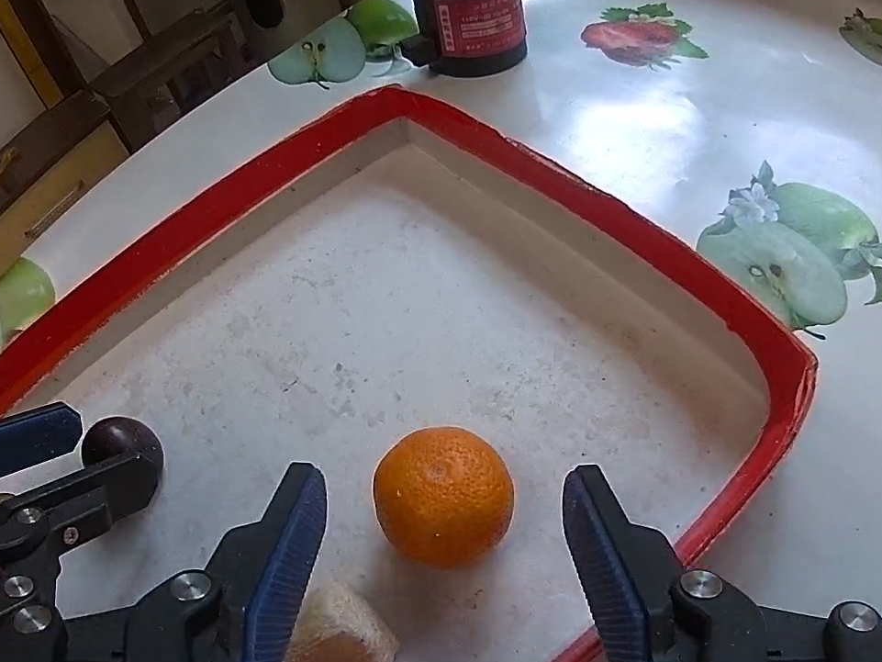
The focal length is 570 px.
Query: How wide is the orange from the gripper's point of view? Measure in millimetres. Format: JSON
Result: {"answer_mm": 34}
Query: Say how far the tray @ (397,268) is from the orange @ (443,488). Measure in millimetres. Format: JSON
Result: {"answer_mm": 99}
Query: Work out how far the orange is from the camera's viewpoint. Measure in millimetres. Format: JSON
Result: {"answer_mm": 126}
